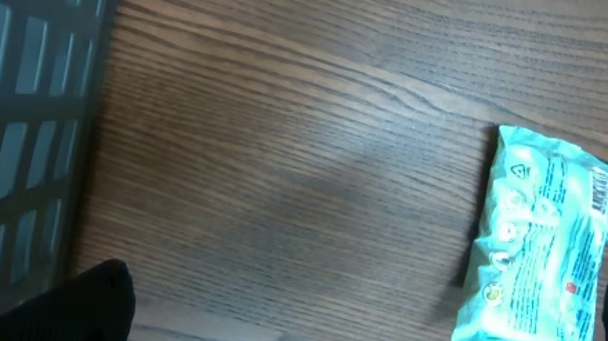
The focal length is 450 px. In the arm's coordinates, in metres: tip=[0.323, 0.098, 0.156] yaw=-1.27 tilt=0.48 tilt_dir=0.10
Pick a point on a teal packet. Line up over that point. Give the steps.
Teal packet: at (556, 191)
Spot straight below the gripper: (330, 188)
Gap right in the image ≈ 0.125 m
Gap up in the image ≈ 0.002 m
Image right, in the arm's axes = (cos(yaw), sin(yaw)) = (cos(-1.27), sin(-1.27)) = (0.296, -0.955)
Image up, in the arm's axes = (-sin(yaw), cos(yaw)) = (0.955, 0.296)
Move = gap right × image right + gap up × image up = 0.125 × (0.296, -0.955) + 0.002 × (0.955, 0.296) = (0.039, -0.119) m
Goal = tip + move = (0.323, 0.098) + (0.039, -0.119) = (0.362, -0.021) m
Distance to move = √(0.039² + (-0.119)²) = 0.125 m
Already lined up (within 0.02 m)? 0.125 ≥ 0.02, so no
